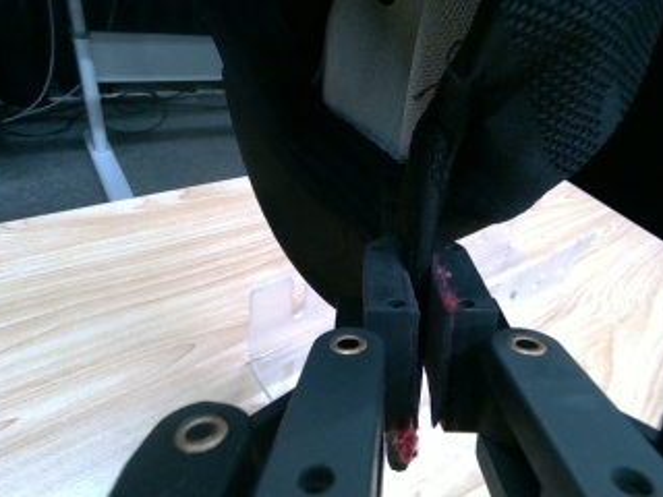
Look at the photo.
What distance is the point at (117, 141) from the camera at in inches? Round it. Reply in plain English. Depth: 65 inches.
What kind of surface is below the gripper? A light wood-grain tabletop
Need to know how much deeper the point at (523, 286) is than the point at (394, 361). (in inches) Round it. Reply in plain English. The point at (523, 286) is 11 inches farther back.
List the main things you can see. Gripper jaws, dark fabric item, clear plastic piece, tabletop, metal leg
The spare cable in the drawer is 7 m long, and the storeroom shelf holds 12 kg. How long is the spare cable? The spare cable is 7 m long.
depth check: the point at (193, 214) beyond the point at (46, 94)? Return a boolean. false
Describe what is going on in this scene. A dark gripper is holding a black fabric item with a mesh texture and a paler patch. Below it is a light wood-grain surface with clear plastic on it. A pale metal leg and some cables show in the dim background.
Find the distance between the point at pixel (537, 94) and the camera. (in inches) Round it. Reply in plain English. 3 inches from the camera.
